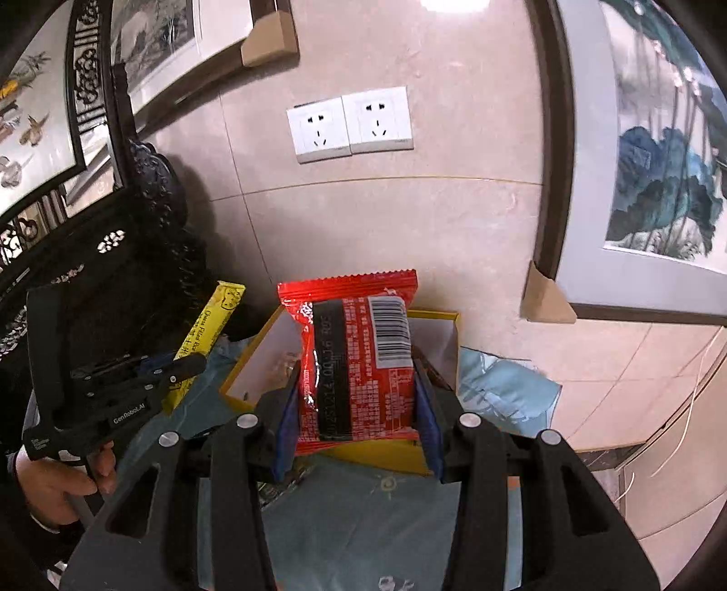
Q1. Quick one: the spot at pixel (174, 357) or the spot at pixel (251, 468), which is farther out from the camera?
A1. The spot at pixel (174, 357)

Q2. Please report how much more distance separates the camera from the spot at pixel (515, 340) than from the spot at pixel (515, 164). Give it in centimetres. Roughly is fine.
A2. 16 cm

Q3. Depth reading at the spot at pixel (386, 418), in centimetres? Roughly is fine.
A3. 10 cm

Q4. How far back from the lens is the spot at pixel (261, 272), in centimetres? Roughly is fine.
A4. 54 cm

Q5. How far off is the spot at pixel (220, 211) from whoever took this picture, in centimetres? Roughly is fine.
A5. 47 cm

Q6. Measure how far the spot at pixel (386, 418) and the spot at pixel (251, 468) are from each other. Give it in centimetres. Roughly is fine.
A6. 5 cm

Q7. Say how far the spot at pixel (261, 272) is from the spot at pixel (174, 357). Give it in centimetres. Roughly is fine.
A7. 35 cm

